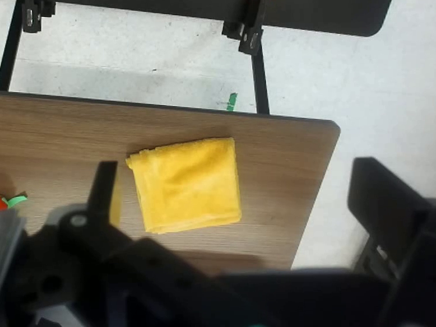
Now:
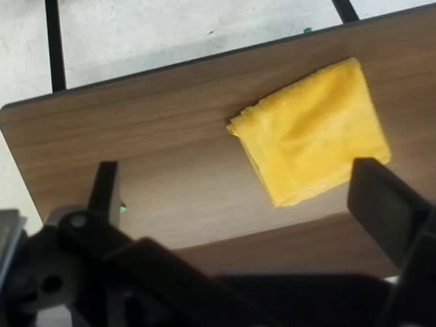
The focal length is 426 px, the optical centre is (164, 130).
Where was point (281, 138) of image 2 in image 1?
[164, 180]
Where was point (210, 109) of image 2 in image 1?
[117, 142]
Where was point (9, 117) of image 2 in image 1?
out of view
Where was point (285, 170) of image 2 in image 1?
[160, 205]
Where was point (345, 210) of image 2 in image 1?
[199, 249]
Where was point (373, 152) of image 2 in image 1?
[227, 211]
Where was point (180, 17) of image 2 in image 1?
[132, 48]
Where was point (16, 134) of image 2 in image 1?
out of view
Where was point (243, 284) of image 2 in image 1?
on the gripper
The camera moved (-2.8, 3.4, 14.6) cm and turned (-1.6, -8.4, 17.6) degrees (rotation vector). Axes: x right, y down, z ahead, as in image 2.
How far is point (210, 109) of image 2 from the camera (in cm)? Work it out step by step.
In image 1: (117, 142)
Lens distortion: small
Without the rotation = (117, 142) rotated by (1.6, 8.4, -17.6) degrees = (183, 134)
Shift in x = 183 - 210 = -27 px
Pixels from centre = 183 - 164 = 19 px
Depth = (focal length * move right - pixels from centre * move ahead) / shift = (426 * (-2.8) - 19 * 14.6) / (-27) = (-1192.8 - 277.4) / (-27) = -1470.2 / (-27) = 54.5 cm
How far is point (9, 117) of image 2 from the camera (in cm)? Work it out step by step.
In image 1: out of view, so can't triangulate
Depth by eye ~ 53.6 cm
